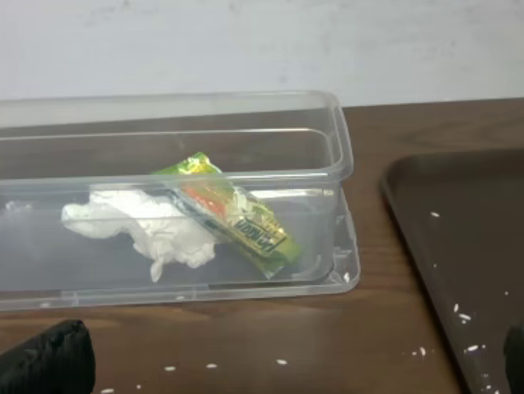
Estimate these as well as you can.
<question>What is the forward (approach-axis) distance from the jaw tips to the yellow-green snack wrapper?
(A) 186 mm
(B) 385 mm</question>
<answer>(A)</answer>
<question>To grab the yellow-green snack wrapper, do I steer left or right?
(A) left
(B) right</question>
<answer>(A)</answer>
